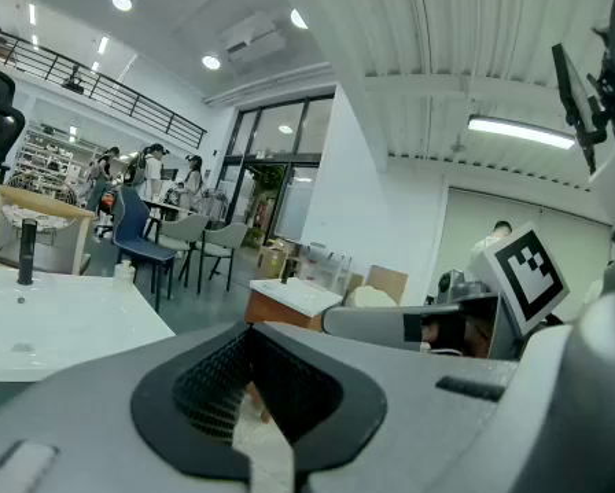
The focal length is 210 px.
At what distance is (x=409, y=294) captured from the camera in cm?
350.5

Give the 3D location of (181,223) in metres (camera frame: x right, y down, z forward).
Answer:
(-1.034, -0.182, 1.502)

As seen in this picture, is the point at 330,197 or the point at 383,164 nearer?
the point at 383,164

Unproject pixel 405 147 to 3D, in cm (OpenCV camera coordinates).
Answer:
(170.6, -158.5, 323.5)

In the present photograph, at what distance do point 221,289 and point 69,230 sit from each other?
1.685 metres

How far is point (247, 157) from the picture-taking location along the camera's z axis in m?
5.432

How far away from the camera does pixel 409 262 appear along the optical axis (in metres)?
3.547

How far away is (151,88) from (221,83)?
2.322 metres

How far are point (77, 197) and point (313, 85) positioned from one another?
21.593 ft

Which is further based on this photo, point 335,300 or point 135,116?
point 135,116

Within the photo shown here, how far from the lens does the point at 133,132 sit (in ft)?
12.650

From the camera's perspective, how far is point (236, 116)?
5.738m

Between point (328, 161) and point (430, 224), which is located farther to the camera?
point (328, 161)

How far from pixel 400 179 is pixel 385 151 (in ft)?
2.163

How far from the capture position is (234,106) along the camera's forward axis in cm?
552.7

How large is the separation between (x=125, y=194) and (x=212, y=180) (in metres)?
5.220

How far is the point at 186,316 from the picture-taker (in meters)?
1.378

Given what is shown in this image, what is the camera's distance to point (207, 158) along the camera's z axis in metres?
5.784

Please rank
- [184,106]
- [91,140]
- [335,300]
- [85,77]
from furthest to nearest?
[184,106] > [91,140] > [85,77] > [335,300]

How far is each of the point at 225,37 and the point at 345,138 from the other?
13.138ft

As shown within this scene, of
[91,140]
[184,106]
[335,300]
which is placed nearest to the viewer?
[335,300]

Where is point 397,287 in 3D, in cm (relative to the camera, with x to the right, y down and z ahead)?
(152.7, 70.1, 354.3)

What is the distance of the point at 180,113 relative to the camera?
503.7 centimetres
